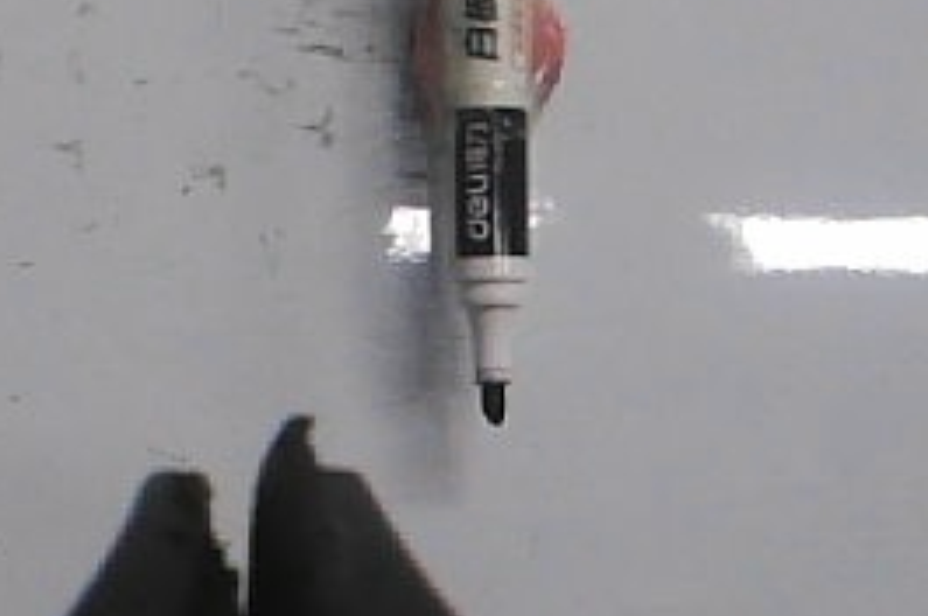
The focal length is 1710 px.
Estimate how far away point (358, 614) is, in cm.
9.3
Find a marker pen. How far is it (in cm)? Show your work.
Pixel: (488, 36)
Opposite edges: (414, 49), (561, 56)
Span in the image = √((561 - 414)² + (56 - 49)²) = 147 px
Actual span ≈ 2.9 cm
Depth = focal length × actual span / span in the image = 1710 × 2.9 / 147 = 33.7 cm
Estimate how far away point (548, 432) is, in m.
0.343
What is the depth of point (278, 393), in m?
0.345
